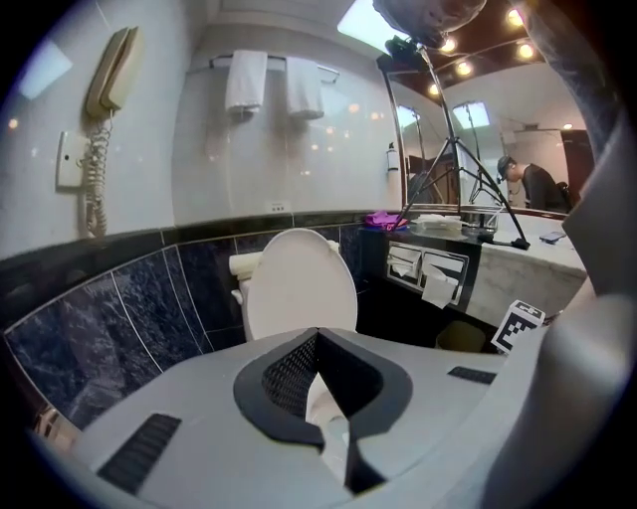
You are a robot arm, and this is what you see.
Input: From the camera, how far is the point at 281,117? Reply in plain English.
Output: Estimated at 49.3 cm.
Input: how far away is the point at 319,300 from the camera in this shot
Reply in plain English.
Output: I'd estimate 46.5 cm.
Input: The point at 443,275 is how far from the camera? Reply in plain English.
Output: It's 39.9 cm away.
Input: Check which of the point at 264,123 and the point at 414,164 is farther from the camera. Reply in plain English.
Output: The point at 414,164 is the farther one.
